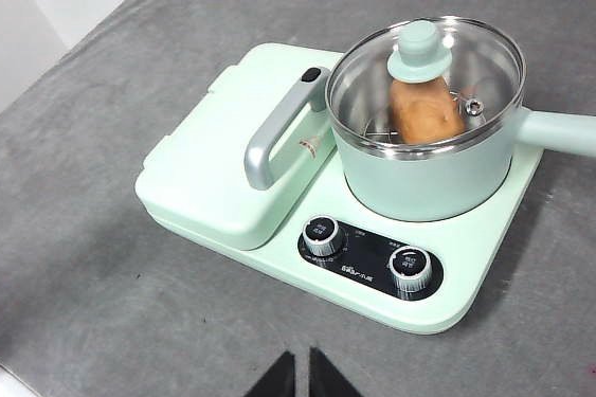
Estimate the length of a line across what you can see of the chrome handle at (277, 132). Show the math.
Real span ~ 13.1 cm
Opposite edges: (249, 182), (316, 66)
Span in the image = sqrt((316 - 249)**2 + (182 - 66)**2) = 134 px
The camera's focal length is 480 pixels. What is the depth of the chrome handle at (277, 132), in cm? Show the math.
Depth = focal length * real span / span in the image = 480 * 13.1 / 134 = 46.9 cm
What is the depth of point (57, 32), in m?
1.49
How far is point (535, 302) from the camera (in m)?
0.41
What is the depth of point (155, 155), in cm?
51.2
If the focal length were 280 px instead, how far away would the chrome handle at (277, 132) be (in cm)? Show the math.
Depth = focal length * real span / span in the image = 280 * 13.1 / 134 = 27.4 cm
